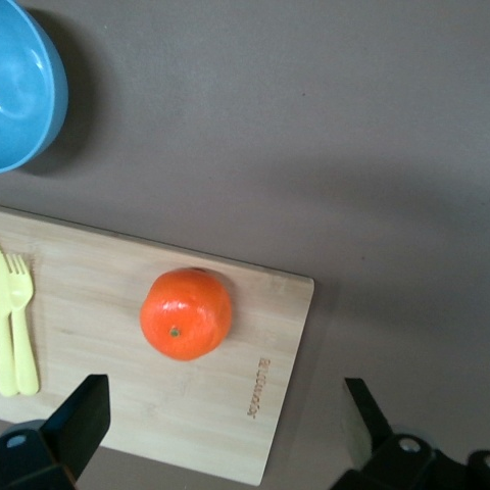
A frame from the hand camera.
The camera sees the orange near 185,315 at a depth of 31 cm.
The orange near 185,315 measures 7 cm across.
